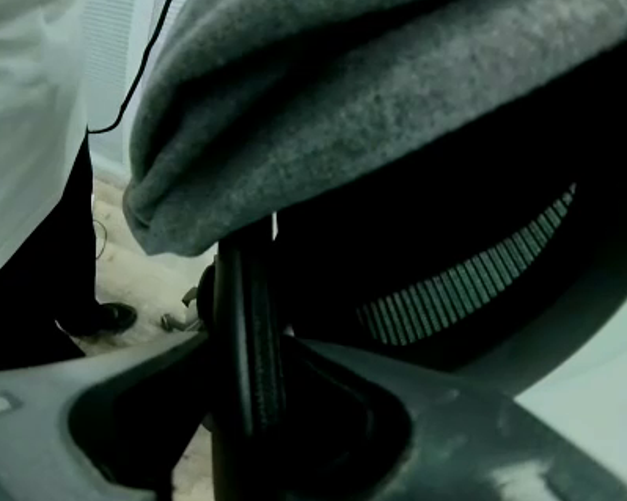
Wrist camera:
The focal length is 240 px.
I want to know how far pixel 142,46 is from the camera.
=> Depth: 22.2 in.
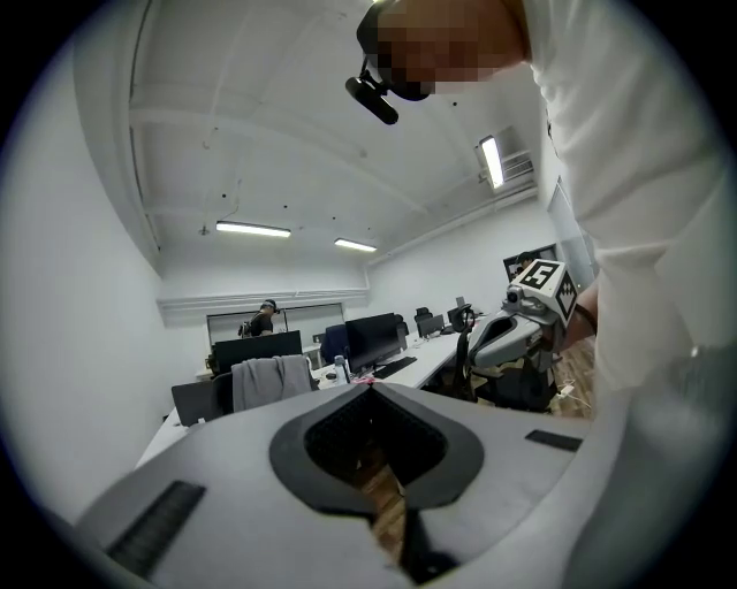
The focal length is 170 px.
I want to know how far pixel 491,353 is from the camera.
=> Depth: 6.4 in.
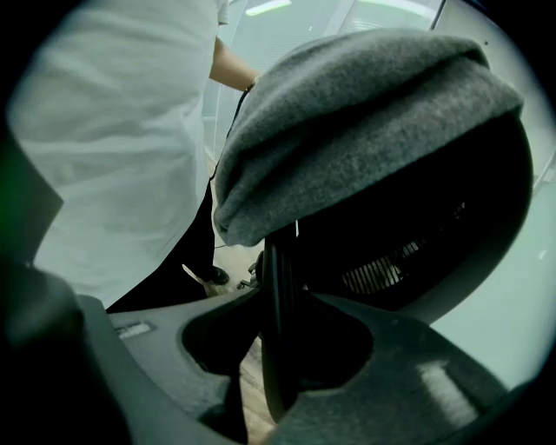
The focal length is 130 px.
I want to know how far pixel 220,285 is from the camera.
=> Depth: 40.0 in.
